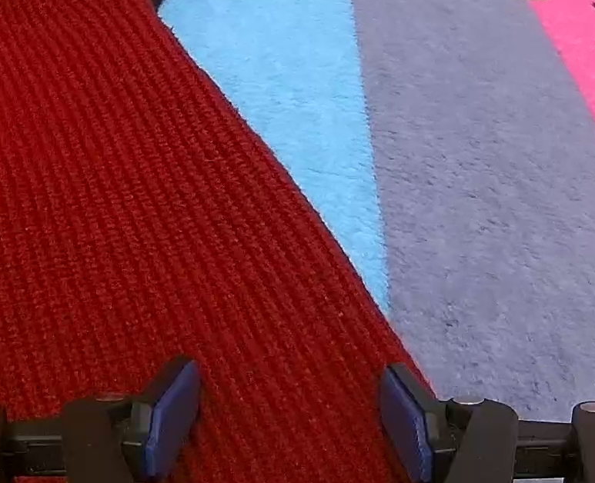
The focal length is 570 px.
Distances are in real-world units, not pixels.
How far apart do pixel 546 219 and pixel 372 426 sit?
129mm

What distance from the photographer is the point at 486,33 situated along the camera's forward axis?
0.29m

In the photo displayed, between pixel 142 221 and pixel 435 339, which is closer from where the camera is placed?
pixel 142 221

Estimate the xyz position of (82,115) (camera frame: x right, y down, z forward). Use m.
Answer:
(-0.077, -0.045, 0.195)

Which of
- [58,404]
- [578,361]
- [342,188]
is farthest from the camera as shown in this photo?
[342,188]

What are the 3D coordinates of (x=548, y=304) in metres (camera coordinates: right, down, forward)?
(0.091, 0.023, 0.194)

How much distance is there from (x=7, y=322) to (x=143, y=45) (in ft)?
0.42

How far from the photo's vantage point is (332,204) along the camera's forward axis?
20.8 centimetres

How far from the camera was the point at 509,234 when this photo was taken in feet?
0.69

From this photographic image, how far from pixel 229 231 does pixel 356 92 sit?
11.6 centimetres

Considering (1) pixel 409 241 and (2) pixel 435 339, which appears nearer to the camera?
(2) pixel 435 339

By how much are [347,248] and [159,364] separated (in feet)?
0.28

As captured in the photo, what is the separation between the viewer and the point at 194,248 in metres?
0.16

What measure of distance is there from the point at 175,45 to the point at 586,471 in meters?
0.21

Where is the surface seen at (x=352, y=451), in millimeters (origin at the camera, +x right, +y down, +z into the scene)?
(13, 50, 130)

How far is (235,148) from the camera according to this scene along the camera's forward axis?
175mm

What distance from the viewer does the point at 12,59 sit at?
21.5 centimetres

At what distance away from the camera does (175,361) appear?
122 mm

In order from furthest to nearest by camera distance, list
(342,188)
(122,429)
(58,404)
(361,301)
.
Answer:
(342,188), (361,301), (58,404), (122,429)

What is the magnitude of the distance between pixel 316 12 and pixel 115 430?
0.25m

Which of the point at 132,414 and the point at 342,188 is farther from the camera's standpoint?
the point at 342,188

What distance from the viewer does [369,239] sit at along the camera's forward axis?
201mm

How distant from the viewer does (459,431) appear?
0.09 metres
